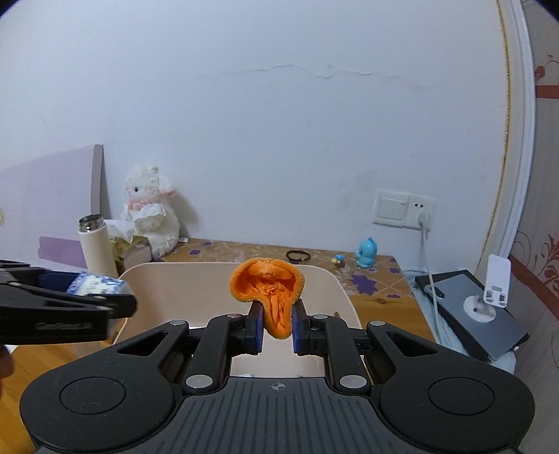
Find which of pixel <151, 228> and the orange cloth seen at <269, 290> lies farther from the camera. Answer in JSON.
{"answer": "pixel <151, 228>"}

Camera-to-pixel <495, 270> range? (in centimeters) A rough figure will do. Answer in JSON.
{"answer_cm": 44}

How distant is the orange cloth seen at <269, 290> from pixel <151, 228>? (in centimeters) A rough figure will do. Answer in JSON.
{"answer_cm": 54}

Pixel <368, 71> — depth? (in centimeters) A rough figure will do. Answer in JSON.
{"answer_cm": 49}

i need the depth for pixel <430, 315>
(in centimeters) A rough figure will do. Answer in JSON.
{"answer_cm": 53}

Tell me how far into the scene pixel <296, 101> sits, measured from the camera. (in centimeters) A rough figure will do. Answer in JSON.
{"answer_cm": 54}

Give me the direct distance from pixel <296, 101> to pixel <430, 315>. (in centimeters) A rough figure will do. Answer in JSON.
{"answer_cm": 59}

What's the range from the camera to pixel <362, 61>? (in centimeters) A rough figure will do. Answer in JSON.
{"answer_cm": 48}

